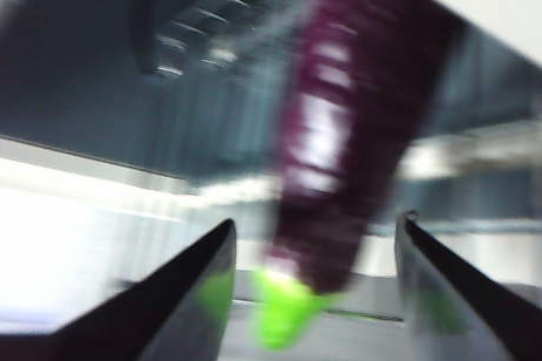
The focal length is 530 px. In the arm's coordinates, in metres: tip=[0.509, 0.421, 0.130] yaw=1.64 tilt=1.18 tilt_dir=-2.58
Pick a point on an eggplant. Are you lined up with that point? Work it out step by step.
Eggplant: pixel (323, 213)
Spot straight below the gripper: (339, 238)
Offset right in the picture: about -0.003 m
Offset up in the picture: about 0.006 m
Picture right, in the arm's axes = (cos(yaw), sin(yaw)) = (cos(1.64), sin(1.64)) = (-0.069, 0.998)
Picture up, in the arm's axes = (-sin(yaw), cos(yaw)) = (-0.998, -0.069)
Move = offset right * picture right + offset up * picture up = -0.003 * (-0.069, 0.998) + 0.006 * (-0.998, -0.069) = (-0.006, -0.003) m
Target = tip + move = (0.509, 0.421) + (-0.006, -0.003) = (0.503, 0.418) m
Length of the move = sqrt((-0.006)^2 + (-0.003)^2) = 0.007 m
Lined up (within 0.02 m)? 0.007 < 0.02, so yes
